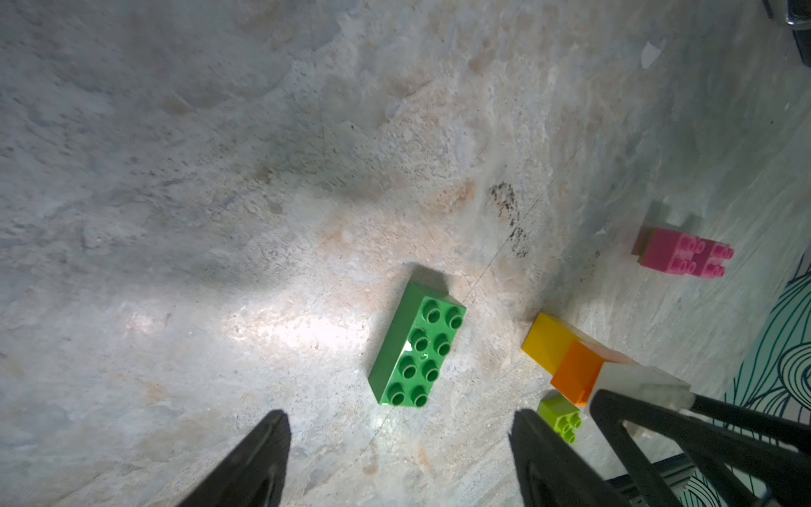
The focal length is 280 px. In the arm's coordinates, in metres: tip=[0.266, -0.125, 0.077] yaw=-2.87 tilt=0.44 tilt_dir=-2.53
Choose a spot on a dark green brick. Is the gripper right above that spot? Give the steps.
Dark green brick: pixel (429, 317)
Where the gripper would land: (348, 318)
Gap right in the picture ≈ 0.041 m
Gap up in the picture ≈ 0.000 m
Picture right, in the arm's axes = (cos(yaw), sin(yaw)) = (cos(-2.87), sin(-2.87)) = (-0.963, -0.268)
Picture up, in the arm's axes = (-sin(yaw), cos(yaw)) = (0.268, -0.963)
Move = gap right * picture right + gap up * picture up = 0.041 * (-0.963, -0.268) + 0.000 * (0.268, -0.963) = (-0.039, -0.011) m
Target = tip + move = (0.266, -0.125) + (-0.039, -0.011) = (0.227, -0.136) m
Distance to move = sqrt((-0.039)^2 + (-0.011)^2) = 0.041 m
Lined up (within 0.02 m)? 0.041 >= 0.02, so no
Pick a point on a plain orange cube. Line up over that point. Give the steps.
Plain orange cube: pixel (578, 370)
Where the gripper would land: (348, 318)
Gap right in the picture ≈ 0.133 m
Gap up in the picture ≈ -0.041 m
Picture right, in the arm's axes = (cos(yaw), sin(yaw)) = (cos(-2.87), sin(-2.87)) = (-0.963, -0.268)
Picture up, in the arm's axes = (-sin(yaw), cos(yaw)) = (0.268, -0.963)
Move = gap right * picture right + gap up * picture up = 0.133 * (-0.963, -0.268) + (-0.041) * (0.268, -0.963) = (-0.139, 0.004) m
Target = tip + move = (0.266, -0.125) + (-0.139, 0.004) = (0.127, -0.121) m
Distance to move = sqrt((-0.139)^2 + 0.004^2) = 0.139 m
Lined up before the move (within 0.02 m)? 0.139 >= 0.02, so no
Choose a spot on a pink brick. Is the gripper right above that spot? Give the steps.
Pink brick: pixel (671, 249)
Where the gripper would land: (348, 318)
Gap right in the picture ≈ 0.257 m
Gap up in the picture ≈ 0.013 m
Picture right, in the arm's axes = (cos(yaw), sin(yaw)) = (cos(-2.87), sin(-2.87)) = (-0.963, -0.268)
Picture up, in the arm's axes = (-sin(yaw), cos(yaw)) = (0.268, -0.963)
Move = gap right * picture right + gap up * picture up = 0.257 * (-0.963, -0.268) + 0.013 * (0.268, -0.963) = (-0.244, -0.081) m
Target = tip + move = (0.266, -0.125) + (-0.244, -0.081) = (0.022, -0.206) m
Distance to move = sqrt((-0.244)^2 + (-0.081)^2) = 0.257 m
Lined up (within 0.02 m)? 0.257 >= 0.02, so no
